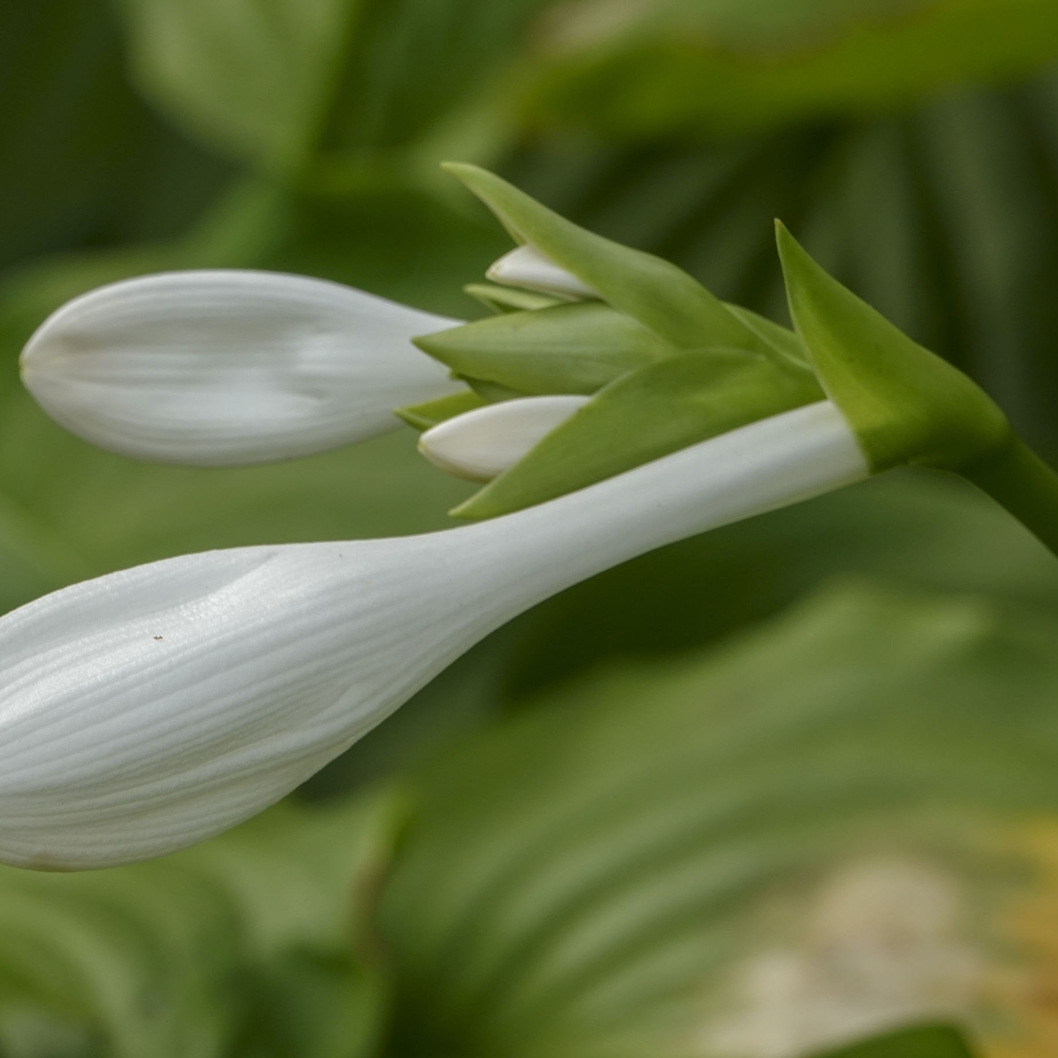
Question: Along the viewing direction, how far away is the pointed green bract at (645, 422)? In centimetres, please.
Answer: 19.7 centimetres

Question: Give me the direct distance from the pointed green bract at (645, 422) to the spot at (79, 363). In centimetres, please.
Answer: 5.8 centimetres

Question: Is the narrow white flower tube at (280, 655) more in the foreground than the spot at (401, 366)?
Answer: yes

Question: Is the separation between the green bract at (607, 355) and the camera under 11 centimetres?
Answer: no

